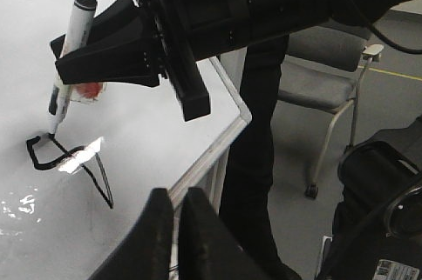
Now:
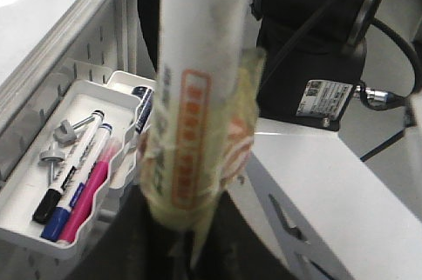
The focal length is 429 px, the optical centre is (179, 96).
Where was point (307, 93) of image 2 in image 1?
[378, 272]
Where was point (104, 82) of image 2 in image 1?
hidden
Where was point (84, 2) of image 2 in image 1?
[197, 167]
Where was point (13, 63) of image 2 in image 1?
hidden
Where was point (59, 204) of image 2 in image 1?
out of view
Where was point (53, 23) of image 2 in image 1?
[176, 180]
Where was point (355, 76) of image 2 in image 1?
out of view
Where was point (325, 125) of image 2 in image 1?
out of view
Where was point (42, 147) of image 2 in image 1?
out of view
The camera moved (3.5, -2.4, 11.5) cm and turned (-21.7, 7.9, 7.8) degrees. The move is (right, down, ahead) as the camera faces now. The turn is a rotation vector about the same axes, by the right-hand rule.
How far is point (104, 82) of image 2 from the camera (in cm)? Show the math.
Match in image 1: hidden, so can't triangulate
Depth by eye ≈ 62.4 cm
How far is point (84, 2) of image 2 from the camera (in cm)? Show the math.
Match in image 1: (197, 167)
Lens distortion: small
Corrected for the turn = (197, 167) rotated by (21.7, -7.9, -7.8) degrees = (135, 4)
Shift in x = 135 - 84 = 51 px
Pixels from centre = 135 - 179 = -44 px
Depth = (focal length * move right - pixels from centre * move ahead) / shift = (429 * 3.5 - (-44) * 11.5) / 51 = (1501.5 - (-506)) / 51 = 2007.5 / 51 = 39.4 cm
